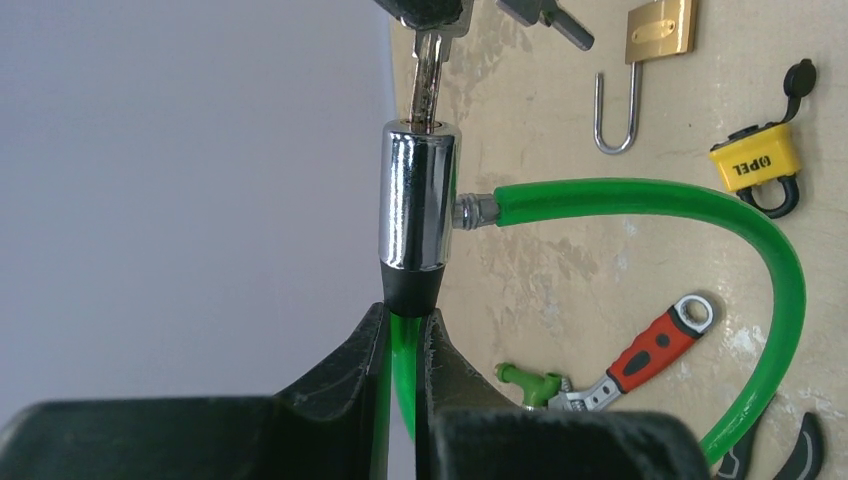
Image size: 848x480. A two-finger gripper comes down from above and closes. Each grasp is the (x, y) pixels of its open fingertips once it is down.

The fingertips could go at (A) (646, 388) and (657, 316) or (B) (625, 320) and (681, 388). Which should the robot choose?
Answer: B

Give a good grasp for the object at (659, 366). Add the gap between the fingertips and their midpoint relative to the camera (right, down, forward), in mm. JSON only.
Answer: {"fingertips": [[627, 332], [670, 382]], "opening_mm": 57, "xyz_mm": [210, 109, 412]}

